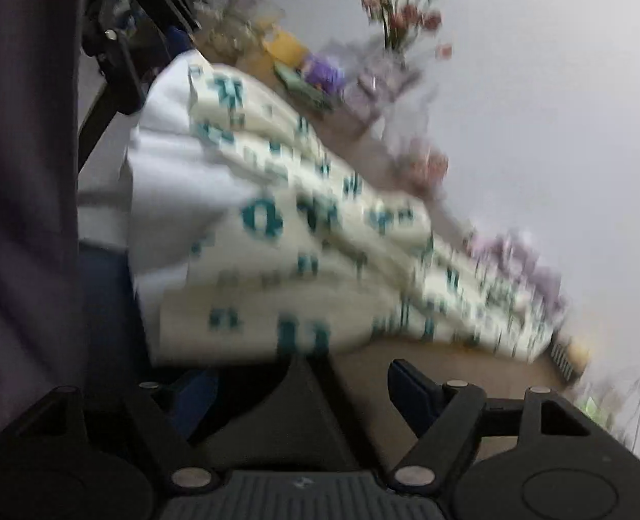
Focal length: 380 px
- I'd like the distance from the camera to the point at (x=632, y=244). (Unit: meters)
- Approximately 0.656 m.
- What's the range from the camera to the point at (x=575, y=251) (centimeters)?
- That's 75.2 cm.
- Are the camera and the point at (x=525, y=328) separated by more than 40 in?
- No.
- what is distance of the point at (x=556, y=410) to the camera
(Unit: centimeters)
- I'd estimate 7.4 cm.
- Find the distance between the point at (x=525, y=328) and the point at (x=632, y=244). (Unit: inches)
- I get 18.9 in.
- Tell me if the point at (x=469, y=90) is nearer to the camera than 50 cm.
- No.
